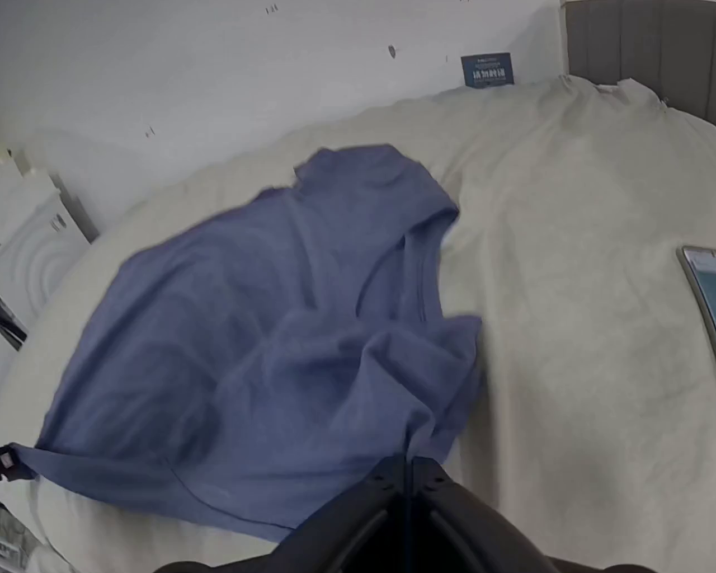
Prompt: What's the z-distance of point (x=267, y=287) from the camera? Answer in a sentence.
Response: The depth is 32.0 cm.

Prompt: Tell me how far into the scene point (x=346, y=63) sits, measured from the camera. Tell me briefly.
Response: 92.0 cm, roughly.

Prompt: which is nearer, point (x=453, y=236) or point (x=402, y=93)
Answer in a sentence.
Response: I'd say point (x=453, y=236).

